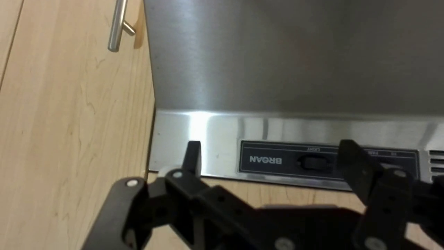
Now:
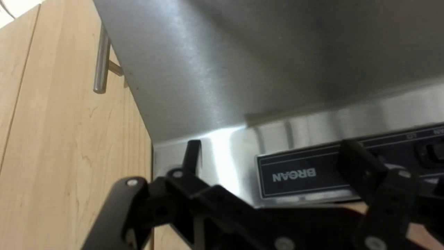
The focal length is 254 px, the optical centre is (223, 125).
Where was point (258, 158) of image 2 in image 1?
[241, 141]
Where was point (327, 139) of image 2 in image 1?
[296, 140]
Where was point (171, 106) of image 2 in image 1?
[181, 86]
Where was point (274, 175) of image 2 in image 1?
[251, 156]
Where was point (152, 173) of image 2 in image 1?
[151, 132]
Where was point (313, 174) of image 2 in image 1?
[280, 162]
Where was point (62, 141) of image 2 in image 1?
[67, 83]
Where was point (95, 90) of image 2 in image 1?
[109, 48]
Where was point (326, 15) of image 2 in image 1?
[319, 57]
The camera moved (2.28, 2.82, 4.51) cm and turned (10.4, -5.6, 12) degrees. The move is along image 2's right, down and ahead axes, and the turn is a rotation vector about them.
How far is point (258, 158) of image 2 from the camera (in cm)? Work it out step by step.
Same point in image 1: (241, 141)
Lens distortion: small
Corrected for the turn = (241, 141) rotated by (-10.4, 5.6, -12) degrees = (275, 182)
Shift in y = 182 - 158 = 24 px
Pixels from centre = 182 - 125 = 57 px
Depth = (focal length × move down - pixels from centre × move ahead) / shift = (254 × 2.82 - 57 × 4.51) / 24 = (716.28 - 257.07) / 24 = 459.21 / 24 = 19.1 cm
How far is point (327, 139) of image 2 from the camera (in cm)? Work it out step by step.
Same point in image 1: (296, 140)
Lens distortion: small
Corrected for the turn = (296, 140) rotated by (-10.4, 5.6, -12) degrees = (332, 169)
Shift in y = 169 - 139 = 30 px
Pixels from centre = 169 - 125 = 44 px
Depth = (focal length × move down - pixels from centre × move ahead) / shift = (254 × 2.82 - 44 × 4.51) / 30 = (716.28 - 198.44) / 30 = 517.84 / 30 = 17.3 cm
